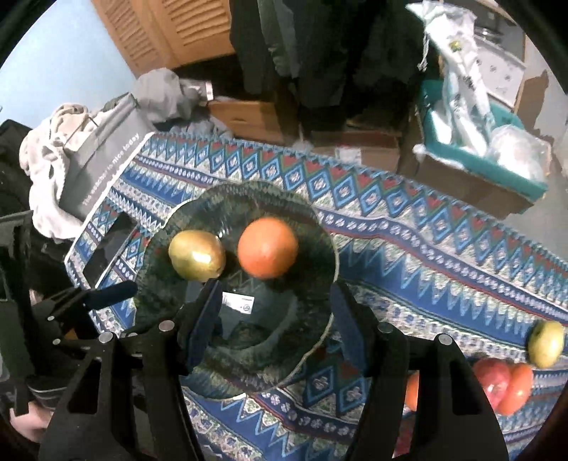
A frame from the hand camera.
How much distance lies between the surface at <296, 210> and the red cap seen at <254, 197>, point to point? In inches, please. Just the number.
not found
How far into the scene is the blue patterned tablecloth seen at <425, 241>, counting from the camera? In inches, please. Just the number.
7.9
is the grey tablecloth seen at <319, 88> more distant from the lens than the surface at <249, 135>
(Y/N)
not in view
